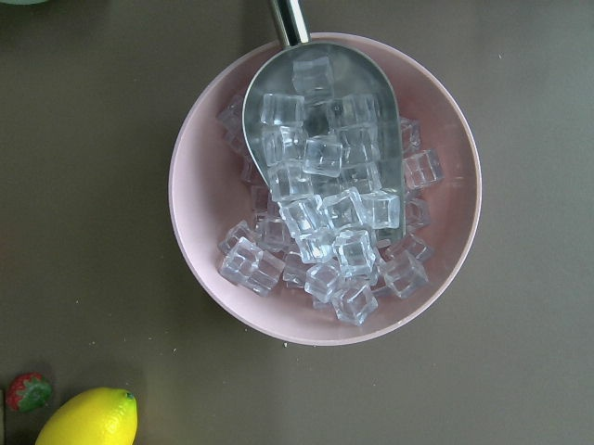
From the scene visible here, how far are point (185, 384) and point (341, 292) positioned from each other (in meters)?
0.183

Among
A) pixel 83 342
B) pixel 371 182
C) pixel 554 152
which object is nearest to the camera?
pixel 371 182

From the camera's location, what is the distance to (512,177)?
36.1 cm

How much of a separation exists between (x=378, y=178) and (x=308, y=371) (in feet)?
0.620

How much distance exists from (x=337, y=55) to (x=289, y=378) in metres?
0.267

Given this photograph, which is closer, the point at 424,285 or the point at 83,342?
the point at 424,285

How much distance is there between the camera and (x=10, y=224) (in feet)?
1.258

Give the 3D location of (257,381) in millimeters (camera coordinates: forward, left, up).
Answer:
(377, 36, -141)

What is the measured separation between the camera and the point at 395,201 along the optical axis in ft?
0.907

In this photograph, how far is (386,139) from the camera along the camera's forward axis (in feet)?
0.905

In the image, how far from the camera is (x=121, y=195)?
0.378 metres

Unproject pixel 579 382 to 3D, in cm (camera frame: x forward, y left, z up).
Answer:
(36.3, -23.9, -13.8)

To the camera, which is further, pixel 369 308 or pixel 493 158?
pixel 493 158

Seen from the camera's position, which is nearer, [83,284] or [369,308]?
[369,308]

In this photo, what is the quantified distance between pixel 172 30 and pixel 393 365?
1.142 ft

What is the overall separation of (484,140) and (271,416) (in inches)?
11.82

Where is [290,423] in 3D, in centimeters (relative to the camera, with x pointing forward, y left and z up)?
(37.6, 0.7, -17.7)

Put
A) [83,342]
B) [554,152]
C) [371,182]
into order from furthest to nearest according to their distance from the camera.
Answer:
[83,342]
[554,152]
[371,182]

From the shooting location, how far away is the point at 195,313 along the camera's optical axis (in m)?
0.378

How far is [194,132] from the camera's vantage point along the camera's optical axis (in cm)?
28.4

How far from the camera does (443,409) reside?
0.369m

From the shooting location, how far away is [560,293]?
36.2 centimetres

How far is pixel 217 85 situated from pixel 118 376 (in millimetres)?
272
